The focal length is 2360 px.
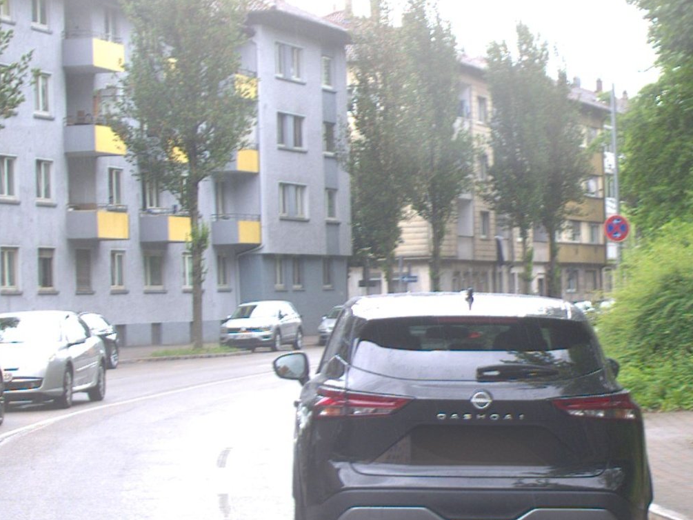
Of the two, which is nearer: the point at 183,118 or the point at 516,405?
the point at 516,405

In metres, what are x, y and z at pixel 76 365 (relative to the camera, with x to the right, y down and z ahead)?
(-3.93, 1.53, 34.37)

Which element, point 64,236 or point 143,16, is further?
point 143,16

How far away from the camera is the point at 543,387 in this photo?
10998 mm

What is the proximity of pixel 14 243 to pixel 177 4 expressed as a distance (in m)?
8.56

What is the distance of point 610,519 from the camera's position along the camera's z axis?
11012 millimetres

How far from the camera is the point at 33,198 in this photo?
71534mm

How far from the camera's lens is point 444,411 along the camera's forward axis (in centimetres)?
1108

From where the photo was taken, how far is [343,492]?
1110 cm

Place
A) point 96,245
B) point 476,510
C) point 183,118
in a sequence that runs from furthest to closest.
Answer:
point 96,245, point 183,118, point 476,510

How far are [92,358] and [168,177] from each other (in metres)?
35.6

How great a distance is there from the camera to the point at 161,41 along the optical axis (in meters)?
70.4

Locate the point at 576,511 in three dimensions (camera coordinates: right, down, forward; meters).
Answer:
(1.07, 1.17, 11.02)

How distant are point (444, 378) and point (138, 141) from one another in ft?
217

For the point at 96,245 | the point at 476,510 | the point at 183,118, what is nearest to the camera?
the point at 476,510

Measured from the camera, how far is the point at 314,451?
11117mm

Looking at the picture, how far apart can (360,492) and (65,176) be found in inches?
2496

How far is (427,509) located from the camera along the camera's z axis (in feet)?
36.1

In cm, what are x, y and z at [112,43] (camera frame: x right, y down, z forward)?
(-739, -677, 7476)

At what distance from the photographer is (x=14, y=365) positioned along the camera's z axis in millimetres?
29778

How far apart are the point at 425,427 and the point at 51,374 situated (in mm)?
23547

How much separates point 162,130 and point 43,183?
4.34m

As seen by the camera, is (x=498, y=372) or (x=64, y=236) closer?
(x=498, y=372)
